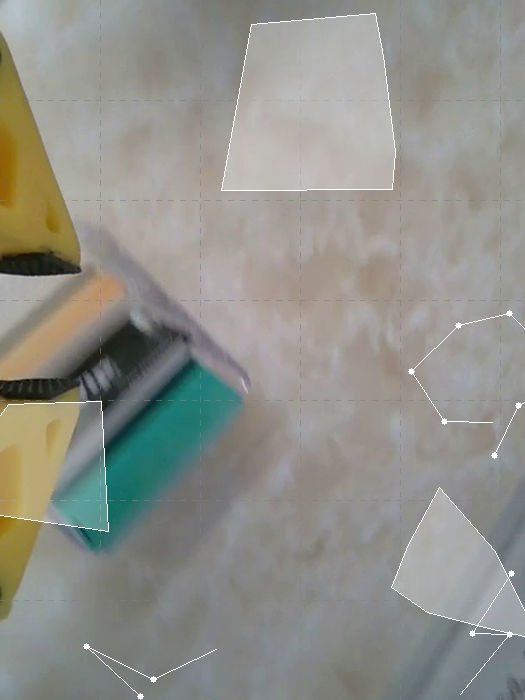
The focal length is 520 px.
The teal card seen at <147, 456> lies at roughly 8.8 inches from the camera.
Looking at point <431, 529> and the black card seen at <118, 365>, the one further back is point <431, 529>.
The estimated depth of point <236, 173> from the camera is 12.2 inches.
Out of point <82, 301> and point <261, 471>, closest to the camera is point <82, 301>.
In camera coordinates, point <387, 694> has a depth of 14.2 inches.
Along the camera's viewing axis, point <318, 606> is 13.3 inches out.
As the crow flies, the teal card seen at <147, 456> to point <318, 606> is 7.2 inches.
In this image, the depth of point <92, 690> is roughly 11.0 inches.
